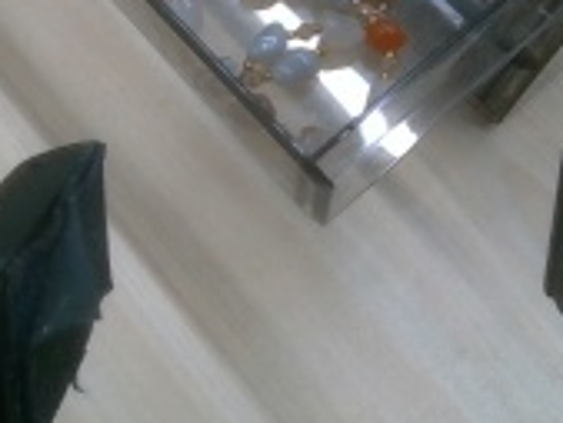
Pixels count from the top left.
The distance from the camera to the spot at (368, 401) comes out to 8 in.
From the viewpoint of this photo, the spot at (344, 228) is 9 in away.
The spot at (271, 121) has a depth from the camera of 5 in.
The estimated distance from the spot at (474, 394) to the spot at (441, 158) is 3 in.
